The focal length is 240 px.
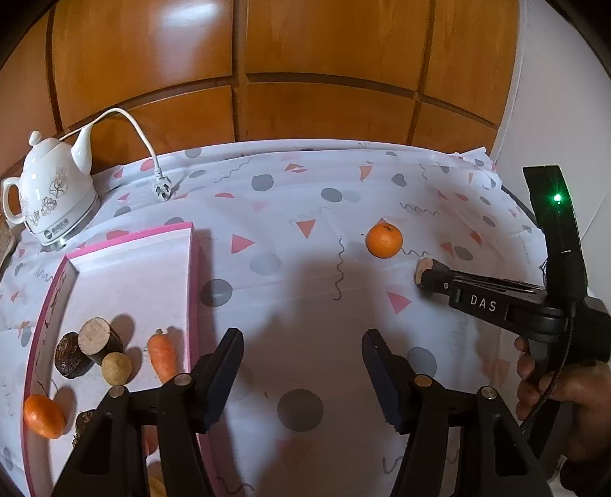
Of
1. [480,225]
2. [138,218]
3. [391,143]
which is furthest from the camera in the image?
[391,143]

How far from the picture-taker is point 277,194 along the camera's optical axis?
32.7cm

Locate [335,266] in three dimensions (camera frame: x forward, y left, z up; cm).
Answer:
(23.9, -3.0, -1.8)

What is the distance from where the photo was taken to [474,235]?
0.314m

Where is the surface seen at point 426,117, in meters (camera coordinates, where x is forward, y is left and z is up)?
(0.466, -0.293, 0.325)

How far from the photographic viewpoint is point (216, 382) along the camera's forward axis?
72 millimetres

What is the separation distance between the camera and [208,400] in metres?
0.063

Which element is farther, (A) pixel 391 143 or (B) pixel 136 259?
(A) pixel 391 143

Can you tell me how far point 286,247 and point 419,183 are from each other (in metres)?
0.300

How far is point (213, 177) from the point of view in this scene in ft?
1.183

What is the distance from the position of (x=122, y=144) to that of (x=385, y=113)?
54.2 cm

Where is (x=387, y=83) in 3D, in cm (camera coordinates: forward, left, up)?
(39.7, -17.2, 35.2)

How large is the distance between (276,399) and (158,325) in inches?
4.55

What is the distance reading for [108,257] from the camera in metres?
0.206

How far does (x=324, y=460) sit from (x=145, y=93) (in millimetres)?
541

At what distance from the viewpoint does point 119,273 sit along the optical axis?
201 mm

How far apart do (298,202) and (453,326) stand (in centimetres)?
24.4

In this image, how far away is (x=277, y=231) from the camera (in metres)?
0.271

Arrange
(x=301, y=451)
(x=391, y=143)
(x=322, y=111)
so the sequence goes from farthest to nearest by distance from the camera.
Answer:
1. (x=391, y=143)
2. (x=322, y=111)
3. (x=301, y=451)

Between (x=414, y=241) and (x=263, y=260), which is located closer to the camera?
(x=263, y=260)

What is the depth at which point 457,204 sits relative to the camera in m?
0.379

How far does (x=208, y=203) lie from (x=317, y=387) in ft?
0.808

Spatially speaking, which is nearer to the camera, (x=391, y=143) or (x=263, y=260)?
(x=263, y=260)
